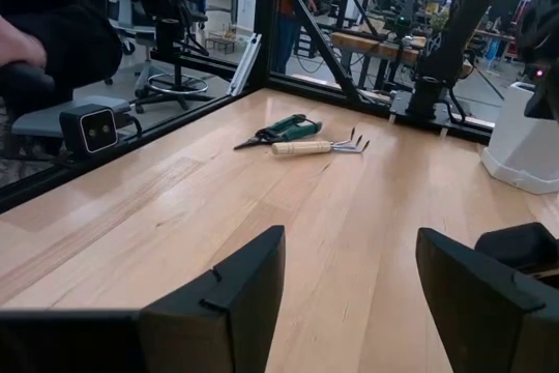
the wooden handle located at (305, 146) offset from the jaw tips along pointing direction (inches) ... 14.9
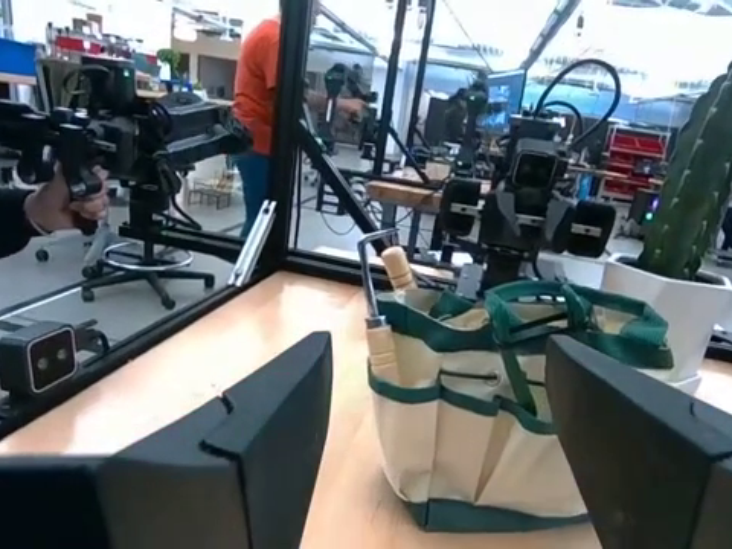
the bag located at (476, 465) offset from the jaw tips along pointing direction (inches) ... 6.2
